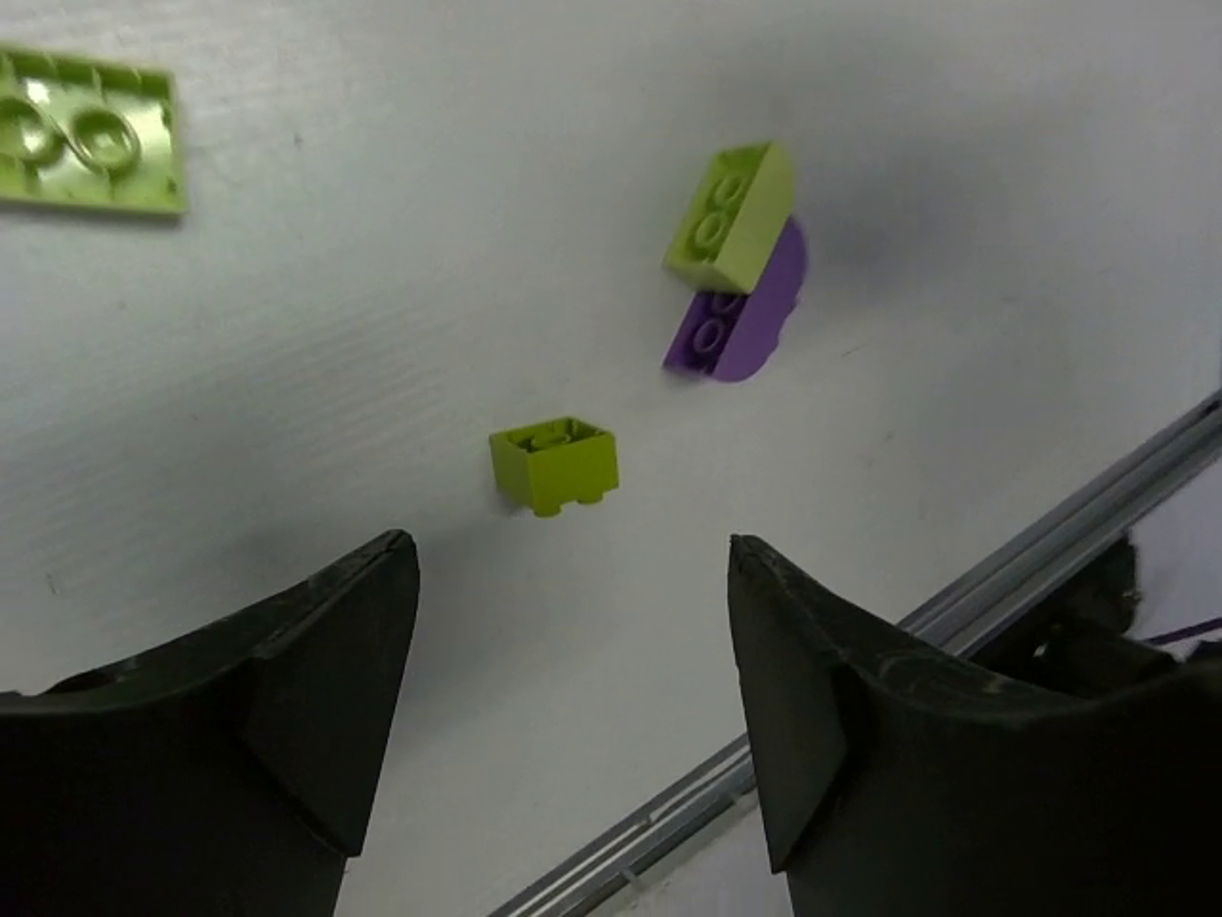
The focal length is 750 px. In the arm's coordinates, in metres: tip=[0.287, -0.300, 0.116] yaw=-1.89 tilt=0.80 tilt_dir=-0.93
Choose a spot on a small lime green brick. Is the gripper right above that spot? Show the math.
Small lime green brick: at (554, 463)
Spot straight below the gripper: (408, 442)
Offset right in the image ≈ 0.037 m
Offset up in the image ≈ -0.006 m
Image right, in the arm's axes = (cos(yaw), sin(yaw)) = (cos(-1.89), sin(-1.89)) = (-0.314, -0.949)
Image up, in the arm's axes = (-sin(yaw), cos(yaw)) = (0.949, -0.314)
Move = offset right * image right + offset up * image up = 0.037 * (-0.314, -0.949) + (-0.006) * (0.949, -0.314) = (-0.017, -0.033) m
Goal = tip + move = (0.287, -0.300) + (-0.017, -0.033) = (0.270, -0.333) m
Length of the move = sqrt((-0.017)^2 + (-0.033)^2) = 0.037 m
Lined up (within 0.02 m)? 0.037 >= 0.02, so no
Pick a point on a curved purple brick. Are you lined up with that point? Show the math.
Curved purple brick: at (728, 339)
Spot straight below the gripper: (408, 442)
Offset right in the image ≈ 0.108 m
Offset up in the image ≈ 0.029 m
Image right, in the arm's axes = (cos(yaw), sin(yaw)) = (cos(-1.89), sin(-1.89)) = (-0.314, -0.949)
Image up, in the arm's axes = (-sin(yaw), cos(yaw)) = (0.949, -0.314)
Move = offset right * image right + offset up * image up = 0.108 * (-0.314, -0.949) + 0.029 * (0.949, -0.314) = (-0.006, -0.112) m
Goal = tip + move = (0.287, -0.300) + (-0.006, -0.112) = (0.281, -0.412) m
Length of the move = sqrt((-0.006)^2 + (-0.112)^2) = 0.112 m
Lined up (within 0.02 m)? 0.112 >= 0.02, so no
